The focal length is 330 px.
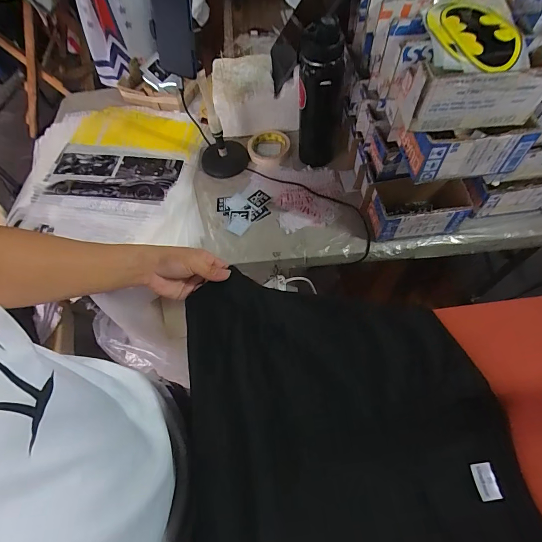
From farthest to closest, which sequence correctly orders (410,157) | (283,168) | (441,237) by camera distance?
(283,168), (441,237), (410,157)

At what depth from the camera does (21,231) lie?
38.9cm

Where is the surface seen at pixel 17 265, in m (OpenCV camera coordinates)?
(-0.281, -0.007, 0.370)

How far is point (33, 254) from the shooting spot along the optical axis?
1.258 ft

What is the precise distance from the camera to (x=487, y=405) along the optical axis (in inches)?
14.32

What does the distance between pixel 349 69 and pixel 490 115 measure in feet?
1.135

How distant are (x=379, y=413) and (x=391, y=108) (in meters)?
0.468

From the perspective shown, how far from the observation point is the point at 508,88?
1.257 feet

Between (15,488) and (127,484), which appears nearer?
(15,488)

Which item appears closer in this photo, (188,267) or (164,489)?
(164,489)

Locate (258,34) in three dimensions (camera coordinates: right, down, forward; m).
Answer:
(-0.042, -0.785, 1.111)

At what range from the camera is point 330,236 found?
658mm

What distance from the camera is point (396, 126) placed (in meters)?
0.509

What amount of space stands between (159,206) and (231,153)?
222 millimetres

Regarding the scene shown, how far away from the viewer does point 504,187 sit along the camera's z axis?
1.950 ft

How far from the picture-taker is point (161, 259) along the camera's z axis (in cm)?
46.5

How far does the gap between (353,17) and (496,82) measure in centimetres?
42.7

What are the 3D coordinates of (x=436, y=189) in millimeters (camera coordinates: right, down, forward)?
(323, -159, 651)

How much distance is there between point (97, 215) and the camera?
0.716 meters

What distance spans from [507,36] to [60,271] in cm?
59.4

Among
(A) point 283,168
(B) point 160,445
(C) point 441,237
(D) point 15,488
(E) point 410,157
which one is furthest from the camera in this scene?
(A) point 283,168

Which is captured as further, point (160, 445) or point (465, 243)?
point (465, 243)

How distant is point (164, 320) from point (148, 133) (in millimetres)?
504
